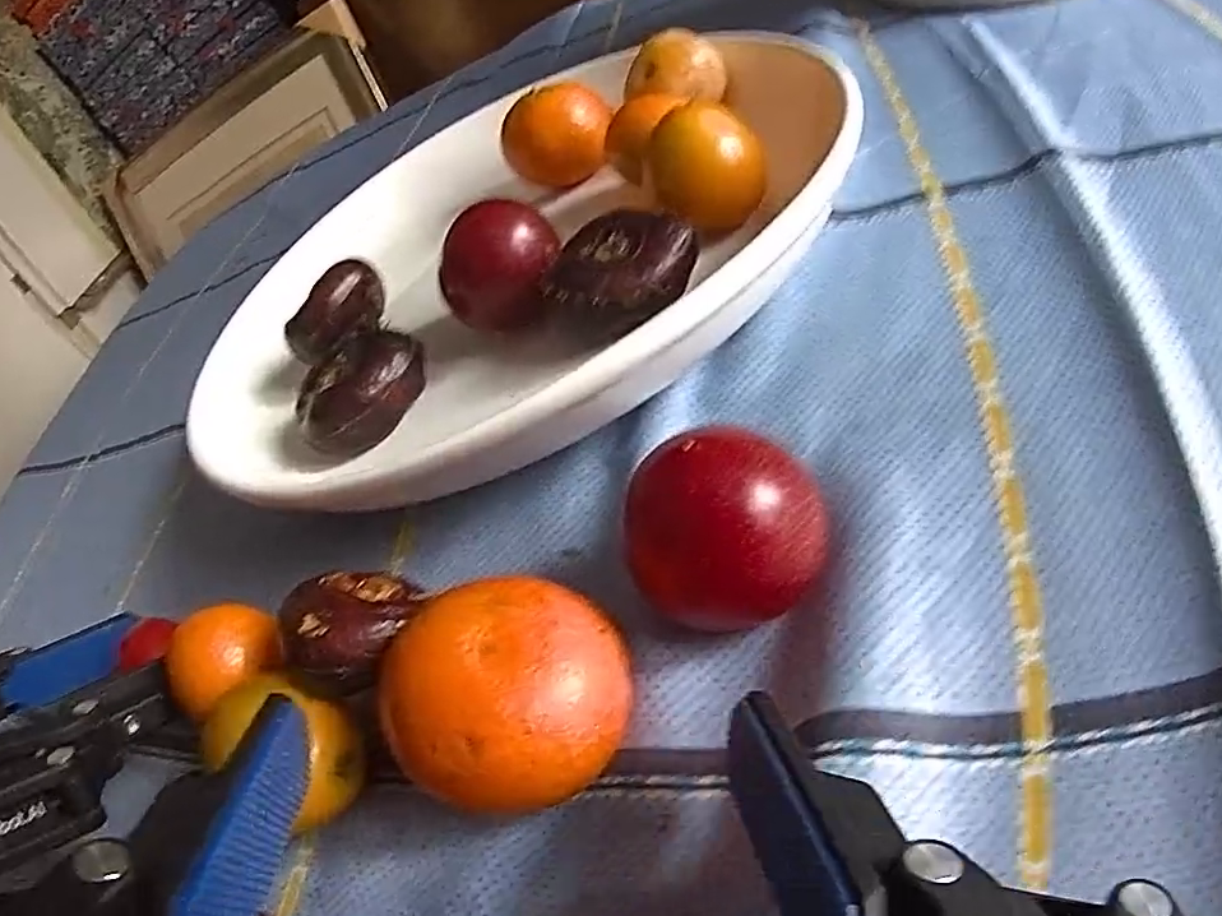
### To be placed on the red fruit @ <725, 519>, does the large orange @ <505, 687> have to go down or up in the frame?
up

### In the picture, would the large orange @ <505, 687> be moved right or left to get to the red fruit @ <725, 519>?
right

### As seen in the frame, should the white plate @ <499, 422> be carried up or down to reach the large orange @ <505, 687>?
down

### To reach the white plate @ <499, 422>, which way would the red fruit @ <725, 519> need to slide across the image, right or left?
left

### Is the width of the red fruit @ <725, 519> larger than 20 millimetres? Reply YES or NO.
YES.

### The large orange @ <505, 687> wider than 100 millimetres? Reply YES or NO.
NO.

